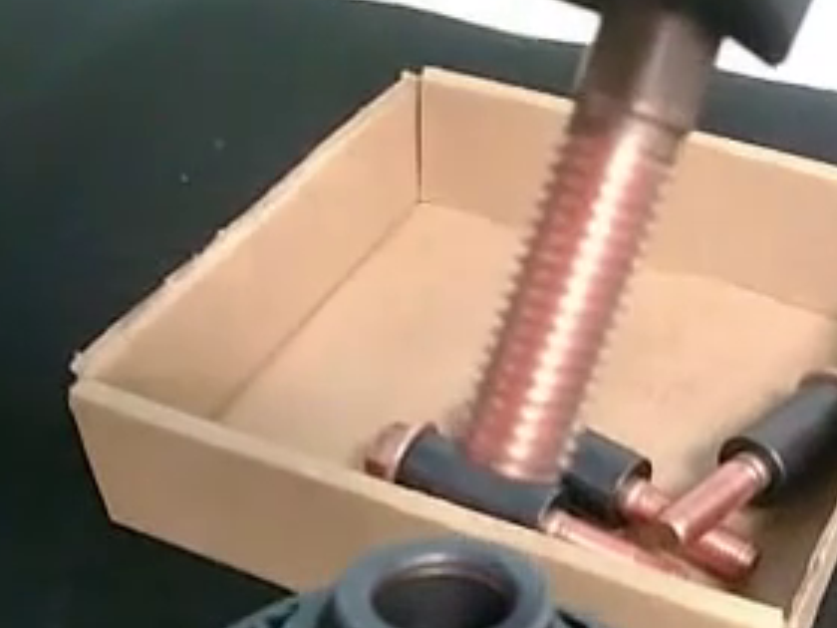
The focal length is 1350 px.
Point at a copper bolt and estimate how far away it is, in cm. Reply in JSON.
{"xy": [647, 64], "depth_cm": 11.5}
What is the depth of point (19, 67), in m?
0.505
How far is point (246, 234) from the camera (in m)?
0.334
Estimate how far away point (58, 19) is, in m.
0.534
